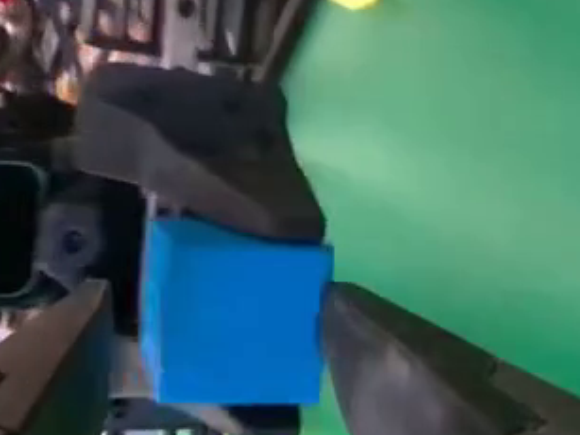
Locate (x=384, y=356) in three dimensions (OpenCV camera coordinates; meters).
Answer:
(0.012, 0.019, 0.088)

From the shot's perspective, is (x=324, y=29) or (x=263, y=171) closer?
(x=263, y=171)

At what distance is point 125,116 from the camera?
14.4cm

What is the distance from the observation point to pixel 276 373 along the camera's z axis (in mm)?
107

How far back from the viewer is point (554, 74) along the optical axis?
32.5cm

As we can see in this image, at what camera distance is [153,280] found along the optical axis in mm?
113

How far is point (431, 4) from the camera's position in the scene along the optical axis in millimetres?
429

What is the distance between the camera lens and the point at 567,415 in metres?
0.069

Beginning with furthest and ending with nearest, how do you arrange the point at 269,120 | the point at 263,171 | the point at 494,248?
the point at 494,248 > the point at 269,120 > the point at 263,171

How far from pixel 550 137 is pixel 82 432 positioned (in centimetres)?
28.8

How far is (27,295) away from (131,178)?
65 millimetres

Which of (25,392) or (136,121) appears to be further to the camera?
(136,121)

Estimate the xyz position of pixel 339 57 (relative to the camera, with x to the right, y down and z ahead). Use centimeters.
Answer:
(3.8, -13.0, 51.1)

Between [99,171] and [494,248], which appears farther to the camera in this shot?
[494,248]

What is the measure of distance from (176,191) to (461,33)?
0.310 metres

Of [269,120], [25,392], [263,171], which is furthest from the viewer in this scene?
[269,120]

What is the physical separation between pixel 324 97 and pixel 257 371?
42.5 centimetres

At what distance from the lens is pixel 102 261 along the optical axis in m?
0.175

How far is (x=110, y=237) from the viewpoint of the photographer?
17.5cm

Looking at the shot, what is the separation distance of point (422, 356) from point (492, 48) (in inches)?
12.68

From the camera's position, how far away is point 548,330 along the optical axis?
28.4cm

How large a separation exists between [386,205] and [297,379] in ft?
0.985

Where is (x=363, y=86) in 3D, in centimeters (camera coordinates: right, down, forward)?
(5.2, -9.7, 46.6)
